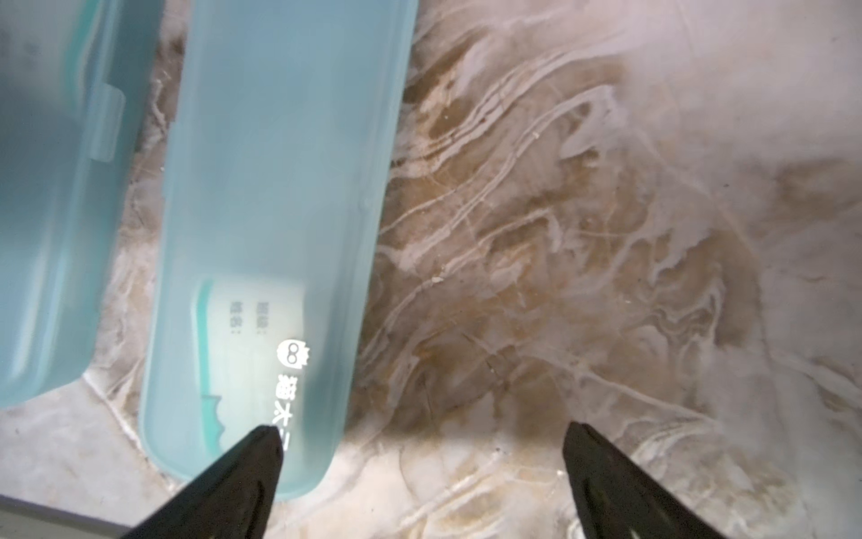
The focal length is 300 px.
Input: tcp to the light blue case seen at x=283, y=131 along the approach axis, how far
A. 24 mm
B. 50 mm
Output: B. 50 mm
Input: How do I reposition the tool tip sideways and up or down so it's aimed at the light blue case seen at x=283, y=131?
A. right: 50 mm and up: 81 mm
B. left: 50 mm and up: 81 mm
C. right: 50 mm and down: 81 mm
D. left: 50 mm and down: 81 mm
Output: B. left: 50 mm and up: 81 mm
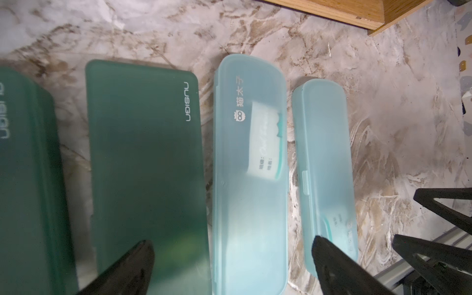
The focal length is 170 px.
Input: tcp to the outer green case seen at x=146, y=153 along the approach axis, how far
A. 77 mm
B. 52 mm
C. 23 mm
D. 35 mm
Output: D. 35 mm
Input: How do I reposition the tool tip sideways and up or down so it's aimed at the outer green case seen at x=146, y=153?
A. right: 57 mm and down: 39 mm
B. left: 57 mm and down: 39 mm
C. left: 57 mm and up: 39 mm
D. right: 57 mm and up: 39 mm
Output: C. left: 57 mm and up: 39 mm
